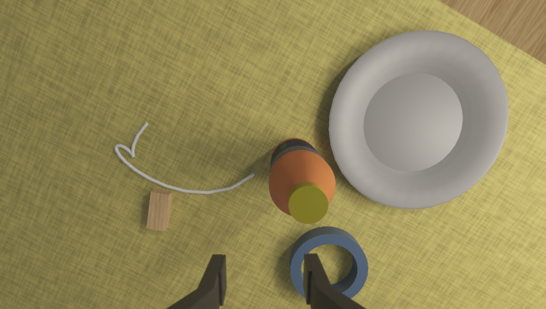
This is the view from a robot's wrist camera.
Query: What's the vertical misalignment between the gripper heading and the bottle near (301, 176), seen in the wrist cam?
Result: Offset is 2.5 cm up.
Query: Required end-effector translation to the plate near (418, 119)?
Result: Approximately 19.9 cm to the right, 5.7 cm up and 23.2 cm forward.
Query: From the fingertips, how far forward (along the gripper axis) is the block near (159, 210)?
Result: Something like 22.8 cm.
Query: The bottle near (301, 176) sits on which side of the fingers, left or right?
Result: Right for the bottle near (301, 176).
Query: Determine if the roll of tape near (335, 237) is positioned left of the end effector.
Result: Nope
